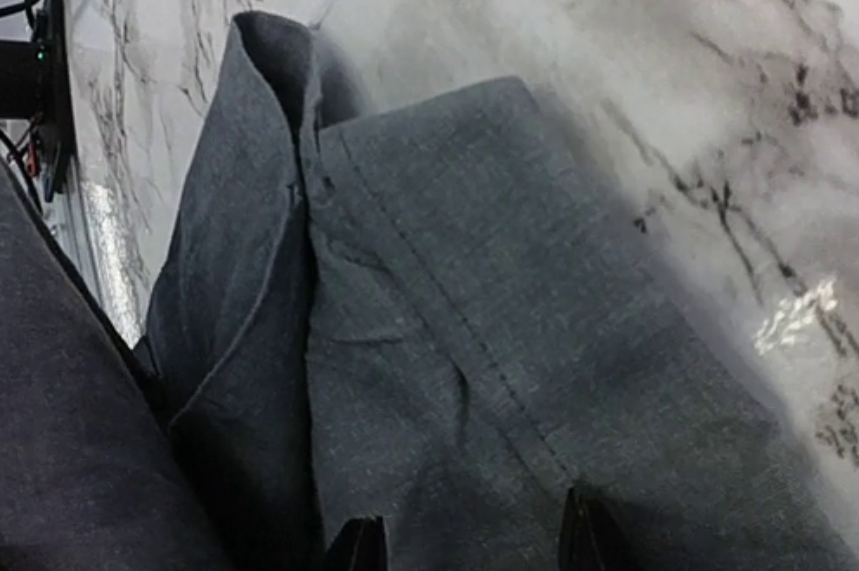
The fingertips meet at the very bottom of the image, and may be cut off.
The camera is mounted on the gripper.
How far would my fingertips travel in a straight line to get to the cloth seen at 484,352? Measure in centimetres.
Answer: About 3.5 cm from the cloth seen at 484,352.
